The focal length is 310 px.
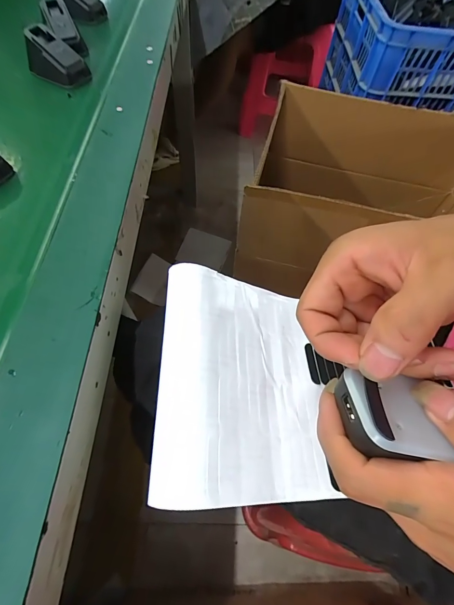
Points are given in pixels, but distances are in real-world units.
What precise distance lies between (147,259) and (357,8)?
87.6cm

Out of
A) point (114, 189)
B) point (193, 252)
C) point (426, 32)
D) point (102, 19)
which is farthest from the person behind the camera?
point (193, 252)

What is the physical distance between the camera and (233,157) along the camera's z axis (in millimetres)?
1400

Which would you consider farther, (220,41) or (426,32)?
(220,41)

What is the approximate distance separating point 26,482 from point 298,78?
5.947 feet

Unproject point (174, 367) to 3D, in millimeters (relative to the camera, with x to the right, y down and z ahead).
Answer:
(-37, 45, 217)

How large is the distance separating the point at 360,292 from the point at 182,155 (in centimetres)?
103.3

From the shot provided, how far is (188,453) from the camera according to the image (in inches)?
7.82

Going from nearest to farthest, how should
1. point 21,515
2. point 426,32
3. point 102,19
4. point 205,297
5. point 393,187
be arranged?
point 21,515, point 205,297, point 102,19, point 426,32, point 393,187

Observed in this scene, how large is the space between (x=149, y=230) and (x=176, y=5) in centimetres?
66.6

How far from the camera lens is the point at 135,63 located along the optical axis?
40.3cm

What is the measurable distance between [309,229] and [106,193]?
402 millimetres

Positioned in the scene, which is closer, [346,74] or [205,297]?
[205,297]

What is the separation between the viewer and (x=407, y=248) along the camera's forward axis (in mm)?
155

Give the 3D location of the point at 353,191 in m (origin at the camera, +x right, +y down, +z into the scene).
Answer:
(0.352, -0.306, 0.870)

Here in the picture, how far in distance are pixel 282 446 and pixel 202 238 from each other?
99.2cm

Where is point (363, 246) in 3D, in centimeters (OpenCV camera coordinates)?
(7.0, -2.9, 16.1)

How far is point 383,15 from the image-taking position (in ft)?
1.984

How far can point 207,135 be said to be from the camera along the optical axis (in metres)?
1.341

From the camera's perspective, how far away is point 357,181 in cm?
84.3

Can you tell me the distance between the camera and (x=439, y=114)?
670 mm

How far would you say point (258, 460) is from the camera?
219mm

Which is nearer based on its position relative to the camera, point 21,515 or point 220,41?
point 21,515
